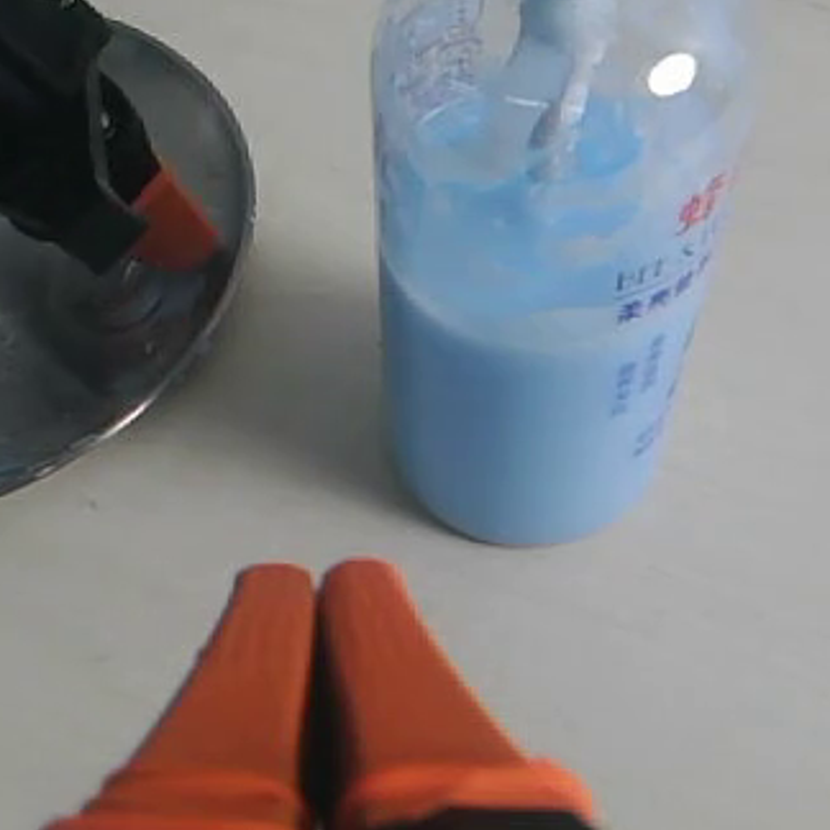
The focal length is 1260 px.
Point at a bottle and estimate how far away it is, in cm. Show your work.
Pixel: (562, 257)
Opposite edges: (375, 144), (739, 144)
Size in the image = 739 - 375 = 364 px
Actual size ≈ 8.0 cm
Depth = focal length × actual size / size in the image = 1260 × 8.0 / 364 = 27.7 cm
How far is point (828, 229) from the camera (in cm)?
45.8
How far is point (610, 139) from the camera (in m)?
0.264
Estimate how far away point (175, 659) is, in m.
0.376
